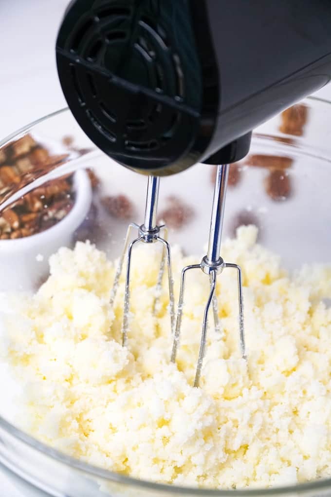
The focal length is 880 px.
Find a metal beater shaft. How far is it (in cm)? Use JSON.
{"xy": [211, 270], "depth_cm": 49.4}
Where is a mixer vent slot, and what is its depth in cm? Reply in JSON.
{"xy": [76, 84], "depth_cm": 41.0}
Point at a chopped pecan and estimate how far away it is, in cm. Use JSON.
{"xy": [269, 162], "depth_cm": 64.0}
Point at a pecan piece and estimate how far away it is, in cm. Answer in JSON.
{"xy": [278, 184], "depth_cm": 64.0}
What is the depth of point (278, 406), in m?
0.525
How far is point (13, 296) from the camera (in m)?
0.570
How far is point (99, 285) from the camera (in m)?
0.599
